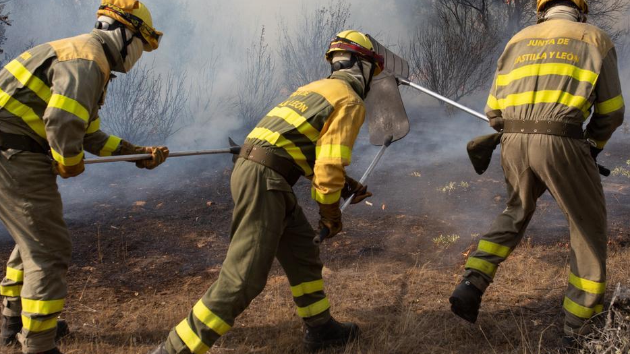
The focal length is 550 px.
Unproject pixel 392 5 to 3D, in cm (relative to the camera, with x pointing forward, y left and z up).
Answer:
(1389, -197, 431)

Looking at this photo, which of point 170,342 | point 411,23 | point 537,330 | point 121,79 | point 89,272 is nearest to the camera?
point 170,342

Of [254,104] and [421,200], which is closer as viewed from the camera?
[421,200]

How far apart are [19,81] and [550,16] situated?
2.83 meters

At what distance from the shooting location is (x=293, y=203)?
9.17 feet

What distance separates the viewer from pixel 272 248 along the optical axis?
265 cm

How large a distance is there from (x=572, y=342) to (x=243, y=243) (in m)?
1.78

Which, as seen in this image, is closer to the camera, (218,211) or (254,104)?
(218,211)

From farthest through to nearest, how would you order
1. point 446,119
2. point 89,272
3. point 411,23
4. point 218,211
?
point 411,23 → point 446,119 → point 218,211 → point 89,272

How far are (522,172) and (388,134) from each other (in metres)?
1.03

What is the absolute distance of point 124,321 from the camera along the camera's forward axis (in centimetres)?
344

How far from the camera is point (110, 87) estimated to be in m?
7.91

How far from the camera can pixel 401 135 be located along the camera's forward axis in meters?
3.71

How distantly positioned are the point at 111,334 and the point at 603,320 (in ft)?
9.01

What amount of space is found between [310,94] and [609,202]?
4.26m

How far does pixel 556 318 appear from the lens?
3.30 meters

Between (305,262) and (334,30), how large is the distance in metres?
6.83

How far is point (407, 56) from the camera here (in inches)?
411

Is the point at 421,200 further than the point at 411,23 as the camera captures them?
No

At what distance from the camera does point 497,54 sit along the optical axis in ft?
38.4

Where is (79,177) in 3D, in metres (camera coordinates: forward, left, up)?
(6.67, 2.77, 0.00)

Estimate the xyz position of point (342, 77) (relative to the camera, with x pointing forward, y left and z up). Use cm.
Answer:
(289, -15, 52)

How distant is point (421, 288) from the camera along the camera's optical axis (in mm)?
3837
